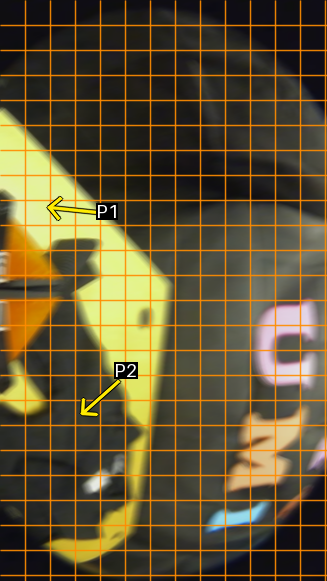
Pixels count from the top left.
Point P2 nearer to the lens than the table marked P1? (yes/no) No
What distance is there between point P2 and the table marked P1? 27.1 cm
